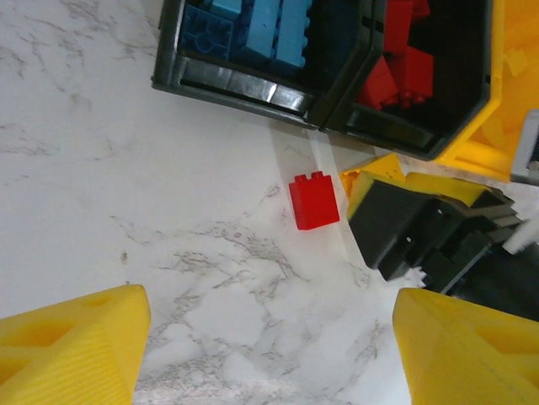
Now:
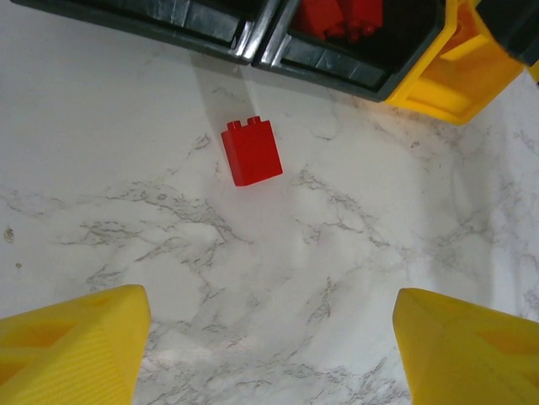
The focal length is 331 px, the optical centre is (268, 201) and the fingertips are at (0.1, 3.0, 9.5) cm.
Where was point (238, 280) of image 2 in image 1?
[295, 313]
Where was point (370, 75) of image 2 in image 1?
[421, 138]
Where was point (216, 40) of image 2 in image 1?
[293, 111]
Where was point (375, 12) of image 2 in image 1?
[426, 85]
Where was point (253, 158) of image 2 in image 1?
[315, 206]
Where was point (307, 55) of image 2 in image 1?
[365, 121]
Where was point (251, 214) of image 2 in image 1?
[309, 255]
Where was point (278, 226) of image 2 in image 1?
[332, 267]
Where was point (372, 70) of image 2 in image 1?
[423, 134]
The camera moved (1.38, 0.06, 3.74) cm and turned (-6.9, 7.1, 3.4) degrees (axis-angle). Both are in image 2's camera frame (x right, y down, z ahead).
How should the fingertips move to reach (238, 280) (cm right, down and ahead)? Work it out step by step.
In image 1: (295, 313)
Lens distortion: small
Without the rotation = (295, 313) rotated by (6.9, -7.1, -3.4) degrees = (259, 269)
Shift in x = 259 − 238 = 21 px
Pixels from centre = 259 − 268 = -9 px
Depth = (focal length × move right − pixels from centre × move ahead) ÷ shift = (331 × 1.38 − (-9) × 3.74) ÷ 21 = (456.78 − (-33.66)) ÷ 21 = 490.44 ÷ 21 = 23.4 cm
Right of the camera = (x − centre x) × depth ÷ focal length = (238 − 268) × 23.4 ÷ 331 = -2.1 cm
Down from the camera = (y − centre y) × depth ÷ focal length = (280 − 201) × 23.4 ÷ 331 = 5.6 cm
From the fingertips = (right, down, depth) − fingertips = (-2.1, 5.6, 23.4) − (0.1, 3.0, 9.5) = (-2.2, 2.6, 13.9) cm
Between the fingers? no
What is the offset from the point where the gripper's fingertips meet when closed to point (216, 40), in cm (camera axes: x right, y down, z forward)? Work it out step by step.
In image 1: (293, 111)
Lens distortion: small
Without the rotation = (293, 111) rotated by (6.9, -7.1, -3.4) degrees = (245, 66)
Shift in x = 245 − 216 = 29 px
Pixels from centre = 245 − 268 = -23 px
Depth = (focal length × move right − pixels from centre × move ahead) ÷ shift = (331 × 1.38 − (-23) × 3.74) ÷ 29 = (456.78 − (-86.02)) ÷ 29 = 542.8 ÷ 29 = 18.7 cm
Right of the camera = (x − centre x) × depth ÷ focal length = (216 − 268) × 18.7 ÷ 331 = -2.9 cm
Down from the camera = (y − centre y) × depth ÷ focal length = (40 − 201) × 18.7 ÷ 331 = -9.1 cm
From the fingertips = (right, down, depth) − fingertips = (-2.9, -9.1, 18.7) − (0.1, 3.0, 9.5) = (-3.0, -12.1, 9.2) cm
Between the fingers? no
